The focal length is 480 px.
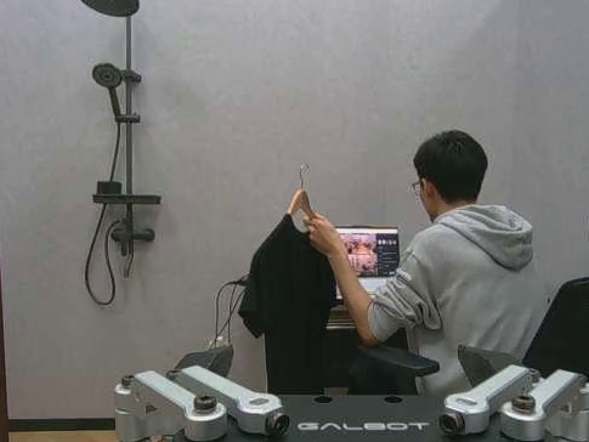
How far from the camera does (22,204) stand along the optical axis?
7.374ft

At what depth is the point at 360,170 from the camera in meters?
2.25

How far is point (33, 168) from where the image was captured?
2245mm

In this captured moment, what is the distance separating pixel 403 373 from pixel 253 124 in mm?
1478

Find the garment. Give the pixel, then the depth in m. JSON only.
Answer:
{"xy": [292, 304], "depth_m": 1.216}

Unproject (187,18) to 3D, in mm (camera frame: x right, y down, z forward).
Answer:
(-479, -913, 2236)

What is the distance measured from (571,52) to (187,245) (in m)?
1.79

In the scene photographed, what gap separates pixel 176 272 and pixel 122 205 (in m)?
0.39

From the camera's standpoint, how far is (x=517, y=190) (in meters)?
2.17

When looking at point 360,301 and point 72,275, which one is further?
point 72,275

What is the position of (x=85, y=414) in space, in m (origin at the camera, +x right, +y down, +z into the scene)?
(-0.985, 0.918, 2.268)

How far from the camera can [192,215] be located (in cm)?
225.4

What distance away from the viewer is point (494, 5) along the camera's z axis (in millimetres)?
2236

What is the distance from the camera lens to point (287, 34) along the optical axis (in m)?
2.24

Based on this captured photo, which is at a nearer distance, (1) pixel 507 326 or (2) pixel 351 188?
(1) pixel 507 326

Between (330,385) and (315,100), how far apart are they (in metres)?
1.28

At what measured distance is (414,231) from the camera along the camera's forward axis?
2.24m
